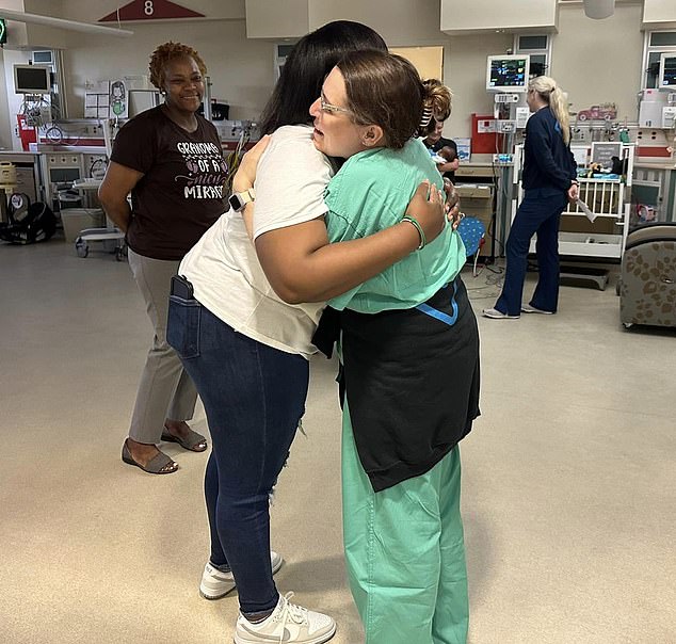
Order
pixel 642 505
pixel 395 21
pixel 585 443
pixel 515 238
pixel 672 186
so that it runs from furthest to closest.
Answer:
pixel 395 21
pixel 672 186
pixel 515 238
pixel 585 443
pixel 642 505

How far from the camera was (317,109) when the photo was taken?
123 centimetres

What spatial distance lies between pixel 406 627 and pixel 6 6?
8343 millimetres

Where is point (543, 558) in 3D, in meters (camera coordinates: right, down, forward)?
(0.59, 0.68, 2.13)

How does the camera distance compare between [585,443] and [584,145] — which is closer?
[585,443]

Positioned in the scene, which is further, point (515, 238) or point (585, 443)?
point (515, 238)

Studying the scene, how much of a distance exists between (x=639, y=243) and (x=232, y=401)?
344cm

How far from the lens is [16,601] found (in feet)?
6.40

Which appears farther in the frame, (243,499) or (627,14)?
(627,14)

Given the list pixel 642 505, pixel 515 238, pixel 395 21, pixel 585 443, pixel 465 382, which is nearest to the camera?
pixel 465 382

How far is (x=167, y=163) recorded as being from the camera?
2471 mm

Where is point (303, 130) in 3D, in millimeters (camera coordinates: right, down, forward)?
(-60, -330, 1278)

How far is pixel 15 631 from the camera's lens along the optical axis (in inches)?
72.3

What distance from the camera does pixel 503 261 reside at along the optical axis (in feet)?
21.9

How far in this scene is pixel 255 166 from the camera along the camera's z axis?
1386 mm

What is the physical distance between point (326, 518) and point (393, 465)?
1.03 meters

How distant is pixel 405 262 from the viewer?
4.19ft

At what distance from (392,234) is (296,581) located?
4.00 feet

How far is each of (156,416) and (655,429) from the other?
197cm

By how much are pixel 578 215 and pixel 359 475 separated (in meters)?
5.21

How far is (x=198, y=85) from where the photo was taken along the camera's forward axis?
8.24 feet

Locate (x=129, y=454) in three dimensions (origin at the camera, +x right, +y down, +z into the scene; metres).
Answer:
(-0.76, 0.48, 2.71)

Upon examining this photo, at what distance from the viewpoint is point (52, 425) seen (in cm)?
307
